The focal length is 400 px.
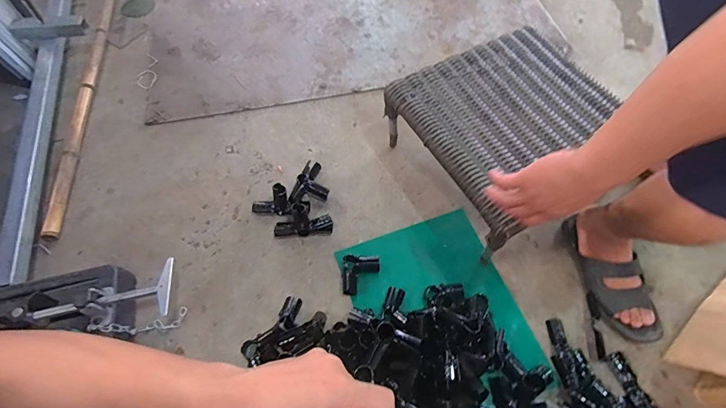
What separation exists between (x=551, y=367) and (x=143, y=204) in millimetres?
953

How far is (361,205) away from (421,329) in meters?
0.349

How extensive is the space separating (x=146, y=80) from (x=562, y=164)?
1.110 m

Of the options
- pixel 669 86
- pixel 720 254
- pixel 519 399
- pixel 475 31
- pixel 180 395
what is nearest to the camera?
pixel 180 395

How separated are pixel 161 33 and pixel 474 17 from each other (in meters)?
0.975

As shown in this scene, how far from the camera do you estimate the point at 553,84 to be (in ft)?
2.815

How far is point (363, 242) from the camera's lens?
901mm

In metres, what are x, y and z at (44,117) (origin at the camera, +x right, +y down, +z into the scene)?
(-0.806, -0.219, 1.009)

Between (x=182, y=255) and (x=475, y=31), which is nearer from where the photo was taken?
(x=182, y=255)

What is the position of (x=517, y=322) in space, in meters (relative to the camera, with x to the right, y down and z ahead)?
(0.306, 0.233, 0.789)

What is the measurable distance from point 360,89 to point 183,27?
611mm

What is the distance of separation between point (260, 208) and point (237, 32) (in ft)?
2.087

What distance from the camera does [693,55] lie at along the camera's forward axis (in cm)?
33.4

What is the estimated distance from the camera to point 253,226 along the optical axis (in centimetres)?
91.6

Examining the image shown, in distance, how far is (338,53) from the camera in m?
1.185

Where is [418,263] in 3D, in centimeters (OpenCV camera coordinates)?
(12.1, 12.9, 87.1)

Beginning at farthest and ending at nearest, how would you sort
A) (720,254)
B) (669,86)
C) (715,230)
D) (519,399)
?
1. (720,254)
2. (519,399)
3. (715,230)
4. (669,86)

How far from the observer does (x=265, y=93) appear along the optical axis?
1.099m

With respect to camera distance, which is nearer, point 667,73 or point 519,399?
point 667,73

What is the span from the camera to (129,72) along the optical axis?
1134 millimetres

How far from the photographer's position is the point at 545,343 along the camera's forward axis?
78.6cm

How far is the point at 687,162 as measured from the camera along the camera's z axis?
20.56 inches
